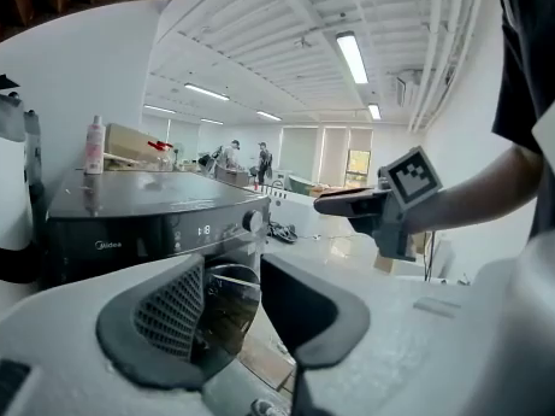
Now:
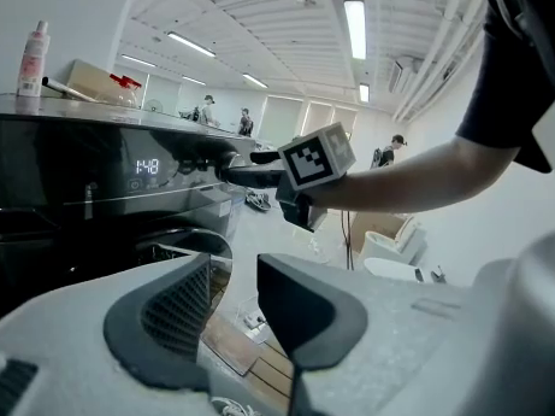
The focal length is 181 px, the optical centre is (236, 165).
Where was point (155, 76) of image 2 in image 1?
[176, 120]
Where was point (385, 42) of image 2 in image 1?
[383, 62]
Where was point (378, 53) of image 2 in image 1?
[379, 73]
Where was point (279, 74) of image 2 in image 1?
[291, 106]
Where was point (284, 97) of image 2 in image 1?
[299, 126]
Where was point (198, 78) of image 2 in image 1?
[215, 119]
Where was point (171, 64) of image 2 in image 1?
[190, 109]
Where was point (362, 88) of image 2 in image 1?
[372, 107]
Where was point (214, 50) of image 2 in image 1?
[228, 93]
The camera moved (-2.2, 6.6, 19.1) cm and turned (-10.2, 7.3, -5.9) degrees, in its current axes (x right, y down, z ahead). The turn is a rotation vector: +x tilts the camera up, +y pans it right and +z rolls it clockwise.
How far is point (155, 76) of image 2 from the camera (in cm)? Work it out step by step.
Match in image 1: (176, 120)
Lens distortion: too large to triangulate
Depth: about 546.4 cm
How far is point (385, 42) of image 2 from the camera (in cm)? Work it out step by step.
Match in image 1: (383, 62)
Lens distortion: too large to triangulate
Depth: about 189.7 cm
